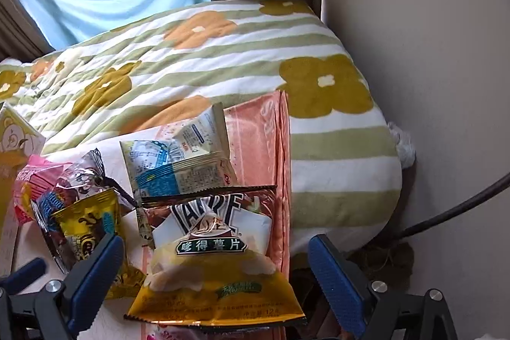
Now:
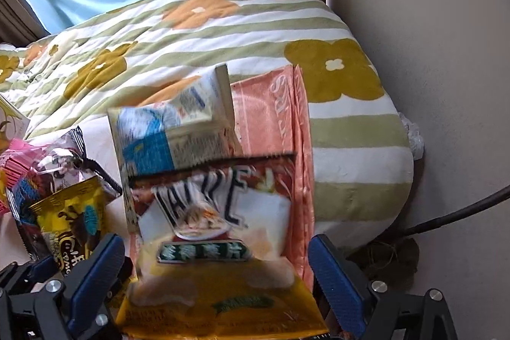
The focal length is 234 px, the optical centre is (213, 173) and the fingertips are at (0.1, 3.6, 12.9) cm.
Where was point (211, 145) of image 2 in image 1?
[210, 174]
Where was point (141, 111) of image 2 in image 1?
[150, 144]
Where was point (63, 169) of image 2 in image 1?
[86, 186]
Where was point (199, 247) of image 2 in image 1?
[209, 241]
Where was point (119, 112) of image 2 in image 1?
[131, 145]
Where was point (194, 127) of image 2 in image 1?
[195, 160]
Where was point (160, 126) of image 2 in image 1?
[167, 159]
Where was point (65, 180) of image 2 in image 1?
[88, 194]
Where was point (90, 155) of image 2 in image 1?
[108, 173]
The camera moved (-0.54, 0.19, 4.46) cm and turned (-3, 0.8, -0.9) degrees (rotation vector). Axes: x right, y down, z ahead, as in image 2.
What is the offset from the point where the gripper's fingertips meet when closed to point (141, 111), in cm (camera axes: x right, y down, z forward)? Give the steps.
Match in image 1: (150, 144)
Lens distortion: too large to triangulate
Depth ≈ 18.3 cm
Right of the camera ≈ -6.0 cm
Down from the camera ≈ -5.1 cm
From the fingertips = (right, down, depth) - fingertips = (-6.0, -5.1, 18.3) - (0.1, 3.6, 12.9) = (-6.1, -8.7, 5.4) cm
If I closed now, would that point be between the fingertips? no
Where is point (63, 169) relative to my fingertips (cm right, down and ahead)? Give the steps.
Match in image 1: (86, 186)
Lens distortion: too large to triangulate
Depth ≈ 18.2 cm
Right of the camera ≈ -13.8 cm
Down from the camera ≈ -0.4 cm
From the fingertips = (right, down, depth) - fingertips = (-13.8, -0.4, 18.2) - (0.1, 3.6, 12.9) = (-13.9, -4.0, 5.3) cm
If I closed now, would that point be between the fingertips? no
